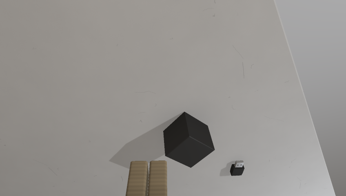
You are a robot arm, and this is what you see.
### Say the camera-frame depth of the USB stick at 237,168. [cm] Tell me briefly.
Its depth is about 37.0 cm.

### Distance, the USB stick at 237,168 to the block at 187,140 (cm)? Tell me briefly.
Around 15.0 cm, point to point.

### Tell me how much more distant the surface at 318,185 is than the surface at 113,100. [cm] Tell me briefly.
Roughly 17.0 cm.

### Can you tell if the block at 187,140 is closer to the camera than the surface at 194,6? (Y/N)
N

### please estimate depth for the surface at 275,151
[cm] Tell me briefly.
The camera is 36.7 cm from the surface at 275,151.

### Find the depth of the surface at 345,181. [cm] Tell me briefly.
Close to 209.1 cm.

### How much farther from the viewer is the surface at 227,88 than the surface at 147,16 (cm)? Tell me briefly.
Something like 6.2 cm.

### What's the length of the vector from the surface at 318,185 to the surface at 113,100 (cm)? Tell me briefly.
The distance is about 42.5 cm.

